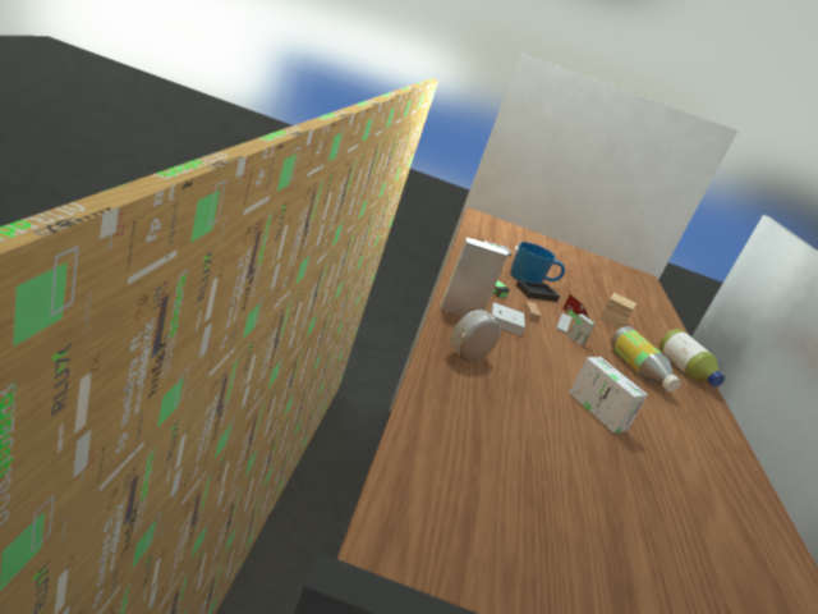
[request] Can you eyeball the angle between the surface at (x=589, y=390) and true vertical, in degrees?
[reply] 0°.
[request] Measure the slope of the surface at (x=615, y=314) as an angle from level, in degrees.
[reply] 90°.
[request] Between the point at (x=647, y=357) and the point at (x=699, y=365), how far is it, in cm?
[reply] 14cm.
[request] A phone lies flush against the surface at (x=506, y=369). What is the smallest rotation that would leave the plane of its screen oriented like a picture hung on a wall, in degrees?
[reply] 90°.
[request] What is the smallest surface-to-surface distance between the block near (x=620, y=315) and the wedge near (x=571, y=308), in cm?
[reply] 4cm.
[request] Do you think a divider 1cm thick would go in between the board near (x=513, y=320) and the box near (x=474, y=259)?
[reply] Yep.
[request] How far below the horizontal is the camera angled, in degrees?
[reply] 24°.
